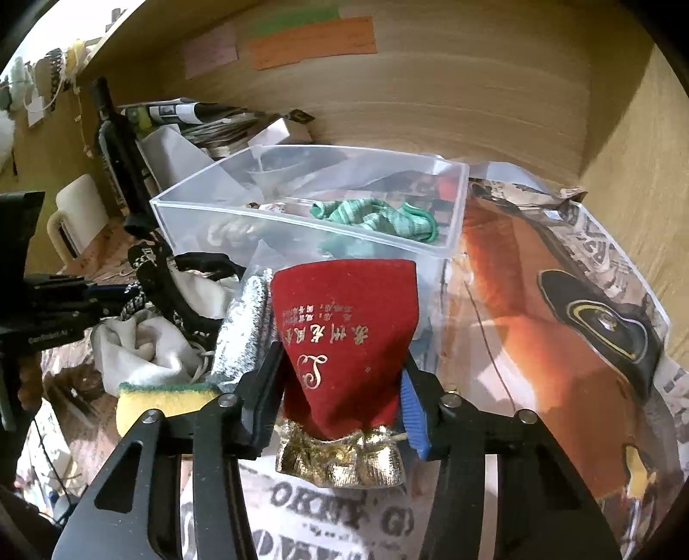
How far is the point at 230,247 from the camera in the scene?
187 millimetres

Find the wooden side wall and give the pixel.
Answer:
(637, 172)

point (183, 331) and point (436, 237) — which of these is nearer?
point (183, 331)

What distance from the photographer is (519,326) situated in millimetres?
153

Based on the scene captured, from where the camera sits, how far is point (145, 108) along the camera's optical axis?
272mm

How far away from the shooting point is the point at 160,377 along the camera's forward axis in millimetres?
113

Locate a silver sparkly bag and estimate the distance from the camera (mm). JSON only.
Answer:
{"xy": [246, 332], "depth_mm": 124}

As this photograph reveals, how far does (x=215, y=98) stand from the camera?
37.4cm

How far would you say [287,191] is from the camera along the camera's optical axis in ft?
1.105

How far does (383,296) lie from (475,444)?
0.201 ft

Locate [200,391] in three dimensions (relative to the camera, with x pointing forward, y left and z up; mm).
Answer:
(104, 64, -49)

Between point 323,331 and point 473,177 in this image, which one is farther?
point 473,177

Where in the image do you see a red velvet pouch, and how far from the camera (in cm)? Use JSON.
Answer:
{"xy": [349, 328], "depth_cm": 9.5}

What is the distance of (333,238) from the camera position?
0.134 m

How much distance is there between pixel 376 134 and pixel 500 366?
0.352m

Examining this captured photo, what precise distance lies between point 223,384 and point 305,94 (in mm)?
412

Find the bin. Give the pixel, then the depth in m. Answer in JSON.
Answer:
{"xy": [302, 228], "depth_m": 0.138}

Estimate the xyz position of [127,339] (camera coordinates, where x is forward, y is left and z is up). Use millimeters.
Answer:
(126, 133, -34)

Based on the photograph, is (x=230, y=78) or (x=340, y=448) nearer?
(x=340, y=448)

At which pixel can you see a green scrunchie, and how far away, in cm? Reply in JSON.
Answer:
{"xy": [375, 218], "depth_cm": 21.0}

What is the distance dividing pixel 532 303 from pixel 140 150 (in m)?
0.504

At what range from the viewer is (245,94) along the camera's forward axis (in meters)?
0.357
